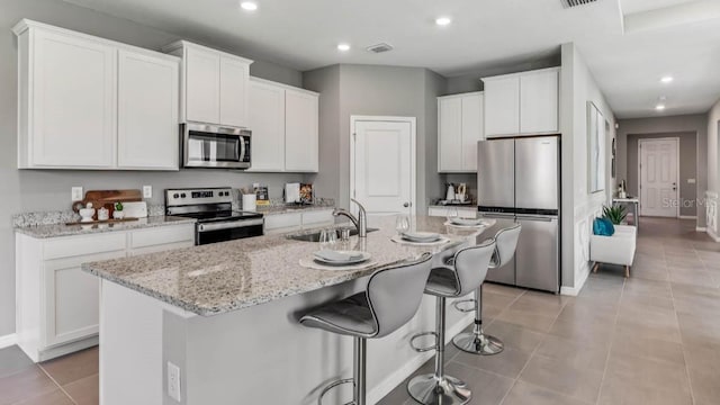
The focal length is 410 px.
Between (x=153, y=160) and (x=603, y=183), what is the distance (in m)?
6.90

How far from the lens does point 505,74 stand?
4938mm

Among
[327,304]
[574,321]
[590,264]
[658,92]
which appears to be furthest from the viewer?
[658,92]

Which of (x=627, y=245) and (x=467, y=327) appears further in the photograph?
(x=627, y=245)

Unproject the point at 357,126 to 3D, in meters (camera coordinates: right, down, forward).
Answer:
(-0.04, -0.95, 5.10)

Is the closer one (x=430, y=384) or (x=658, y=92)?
(x=430, y=384)

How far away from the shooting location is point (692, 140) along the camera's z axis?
35.0 feet

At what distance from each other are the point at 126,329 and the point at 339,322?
0.88 metres

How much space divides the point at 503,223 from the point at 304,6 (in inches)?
122

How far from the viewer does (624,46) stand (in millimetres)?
4383

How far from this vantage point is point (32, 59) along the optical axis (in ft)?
9.35

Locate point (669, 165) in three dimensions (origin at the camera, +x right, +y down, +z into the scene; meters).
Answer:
(8.46, -1.00, 11.09)

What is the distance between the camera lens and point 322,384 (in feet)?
6.39

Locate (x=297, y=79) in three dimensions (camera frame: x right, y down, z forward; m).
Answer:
(-0.83, -1.64, 5.40)

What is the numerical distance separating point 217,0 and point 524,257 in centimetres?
397

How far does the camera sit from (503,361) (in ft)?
9.25

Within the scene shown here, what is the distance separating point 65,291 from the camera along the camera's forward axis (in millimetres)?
2844

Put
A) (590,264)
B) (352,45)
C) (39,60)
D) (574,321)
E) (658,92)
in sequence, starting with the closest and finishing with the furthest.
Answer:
1. (39,60)
2. (574,321)
3. (352,45)
4. (590,264)
5. (658,92)

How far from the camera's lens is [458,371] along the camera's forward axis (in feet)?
8.81

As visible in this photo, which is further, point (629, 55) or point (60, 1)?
point (629, 55)

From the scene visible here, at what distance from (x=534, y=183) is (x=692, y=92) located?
469cm

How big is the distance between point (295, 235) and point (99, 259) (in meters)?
1.51

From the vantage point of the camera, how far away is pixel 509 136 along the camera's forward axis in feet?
15.9
